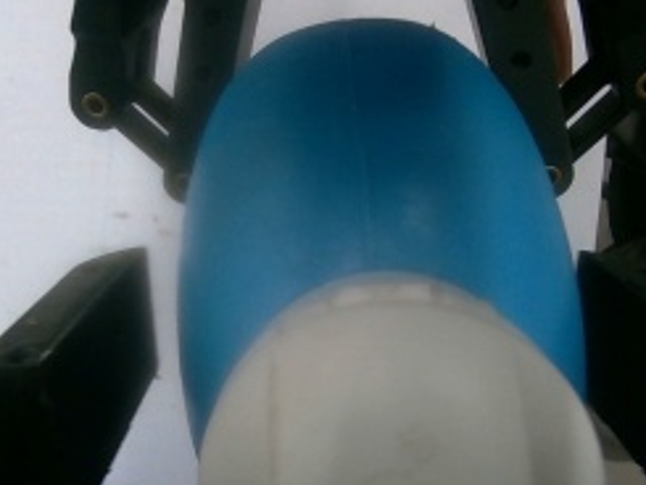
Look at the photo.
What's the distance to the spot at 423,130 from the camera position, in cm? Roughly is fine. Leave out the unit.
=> 8
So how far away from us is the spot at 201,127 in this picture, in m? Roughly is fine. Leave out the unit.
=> 0.09
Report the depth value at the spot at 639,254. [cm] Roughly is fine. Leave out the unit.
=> 50
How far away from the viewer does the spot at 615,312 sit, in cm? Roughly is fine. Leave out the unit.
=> 10
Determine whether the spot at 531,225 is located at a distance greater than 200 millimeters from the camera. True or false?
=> False
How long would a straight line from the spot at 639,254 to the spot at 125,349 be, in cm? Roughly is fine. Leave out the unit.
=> 51
